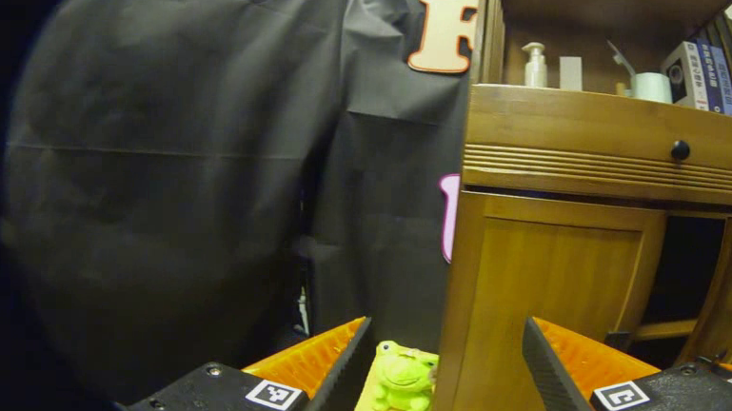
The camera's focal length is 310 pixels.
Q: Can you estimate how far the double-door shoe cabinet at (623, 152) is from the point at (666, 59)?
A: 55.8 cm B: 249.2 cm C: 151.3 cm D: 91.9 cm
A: A
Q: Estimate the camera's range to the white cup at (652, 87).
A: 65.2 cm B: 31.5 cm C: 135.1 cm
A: B
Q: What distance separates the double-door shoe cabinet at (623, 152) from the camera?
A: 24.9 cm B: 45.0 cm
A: A
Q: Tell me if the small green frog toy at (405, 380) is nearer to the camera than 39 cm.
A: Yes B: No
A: B
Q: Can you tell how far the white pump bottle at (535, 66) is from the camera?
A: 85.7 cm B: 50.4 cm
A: B
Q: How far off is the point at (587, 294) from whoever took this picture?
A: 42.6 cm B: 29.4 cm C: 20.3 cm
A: B
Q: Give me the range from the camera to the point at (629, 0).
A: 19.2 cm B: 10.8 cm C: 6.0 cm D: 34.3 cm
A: D
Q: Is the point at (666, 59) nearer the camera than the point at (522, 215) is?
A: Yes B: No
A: B
